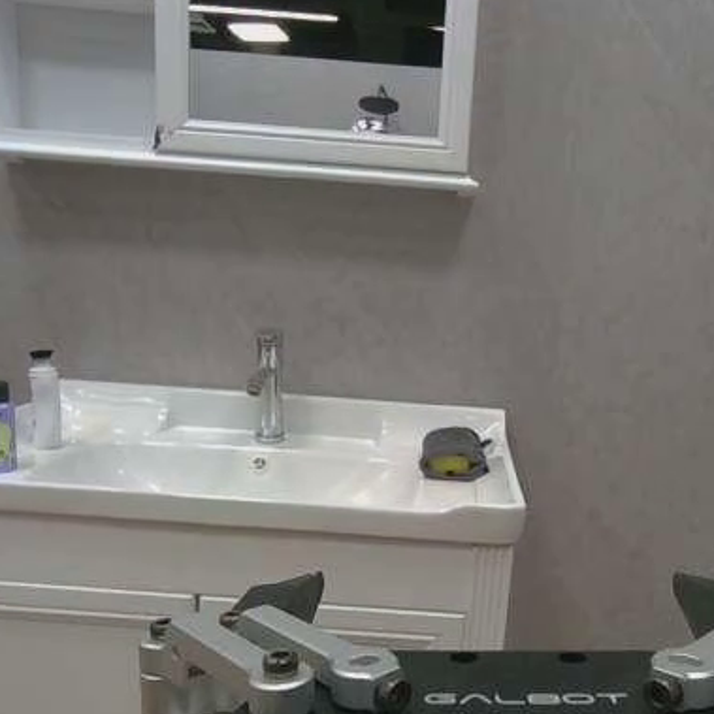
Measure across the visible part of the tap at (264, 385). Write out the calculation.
True span ~ 19.3 cm
Edges: (263, 330), (267, 443)
Apparent span = sqrt((267 - 263)**2 + (443 - 330)**2) = 113 px
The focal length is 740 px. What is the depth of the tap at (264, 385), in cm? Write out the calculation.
Distance from the camera = focal length * true span / apparent span = 740 * 19.3 / 113 = 126.4 cm
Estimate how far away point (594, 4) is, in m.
1.20
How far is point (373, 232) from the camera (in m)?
1.27
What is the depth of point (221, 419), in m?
1.29
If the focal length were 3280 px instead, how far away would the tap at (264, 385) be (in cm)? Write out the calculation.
Distance from the camera = focal length * true span / apparent span = 3280 * 19.3 / 113 = 560.2 cm
